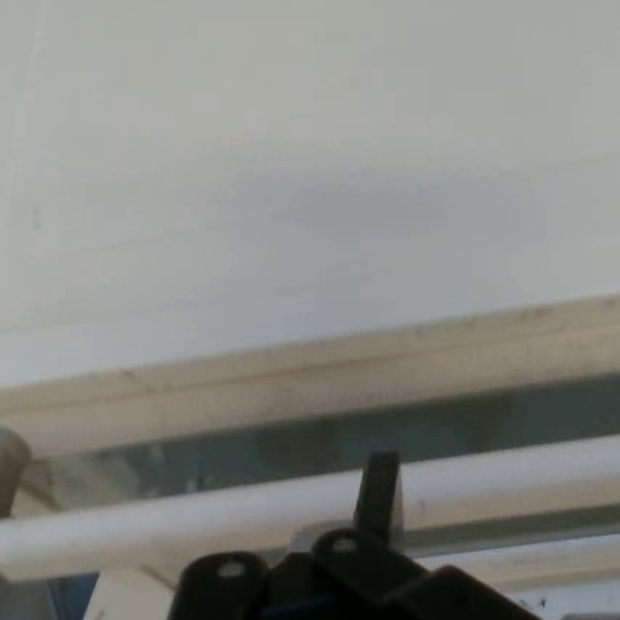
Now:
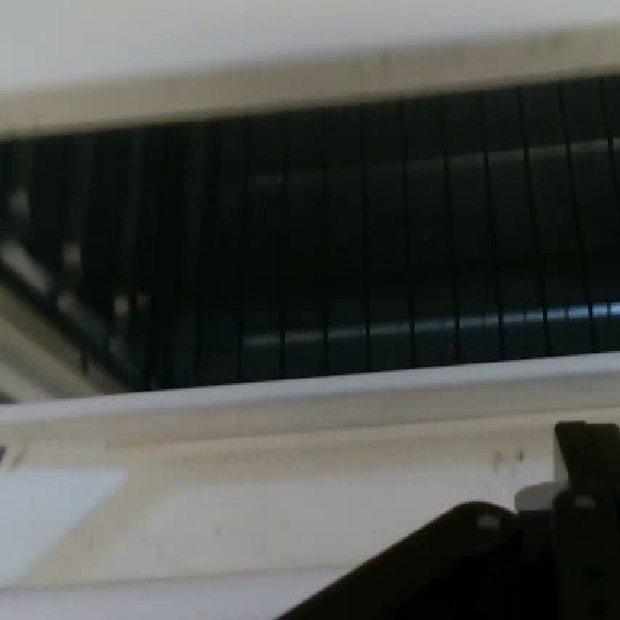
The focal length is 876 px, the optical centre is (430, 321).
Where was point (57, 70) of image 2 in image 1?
[184, 349]
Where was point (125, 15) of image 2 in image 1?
[231, 307]
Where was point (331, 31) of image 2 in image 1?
[378, 313]
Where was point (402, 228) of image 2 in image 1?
hidden
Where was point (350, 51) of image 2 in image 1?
[392, 327]
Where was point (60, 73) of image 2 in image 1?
[186, 351]
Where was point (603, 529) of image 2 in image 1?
on the gripper
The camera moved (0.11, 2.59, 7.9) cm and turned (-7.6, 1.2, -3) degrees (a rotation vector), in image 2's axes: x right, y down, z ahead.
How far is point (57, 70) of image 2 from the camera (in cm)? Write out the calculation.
Same point in image 1: (184, 349)
Lens distortion: small
Corrected for the turn = (184, 349) rotated by (7.6, -1.2, 3) degrees = (165, 219)
Shift in y = 219 - 70 = 149 px
Pixels from centre = 219 - 321 = -102 px
Depth = (focal length * move down - pixels from centre * move ahead) / shift = (876 * 2.59 - (-102) * 7.9) / 149 = (2268.84 - (-805.8)) / 149 = 3074.64 / 149 = 20.6 cm
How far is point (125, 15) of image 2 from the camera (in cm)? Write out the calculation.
Same point in image 1: (231, 307)
Lens distortion: small
Corrected for the turn = (231, 307) rotated by (7.6, -1.2, 3) degrees = (213, 178)
Shift in y = 178 - 15 = 163 px
Pixels from centre = 178 - 321 = -143 px
Depth = (focal length * move down - pixels from centre * move ahead) / shift = (876 * 2.59 - (-143) * 7.9) / 163 = (2268.84 - (-1129.7)) / 163 = 3398.54 / 163 = 20.8 cm
